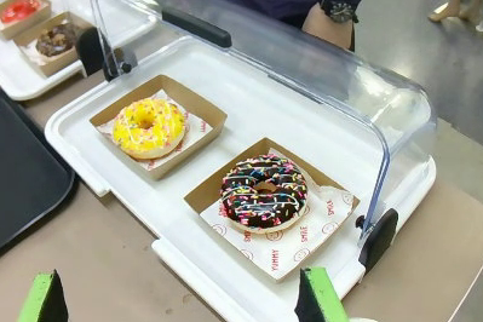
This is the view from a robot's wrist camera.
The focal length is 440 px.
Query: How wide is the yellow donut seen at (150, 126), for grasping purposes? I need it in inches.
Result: 3.6 inches.
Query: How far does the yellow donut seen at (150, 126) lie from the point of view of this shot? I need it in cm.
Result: 56.6 centimetres.
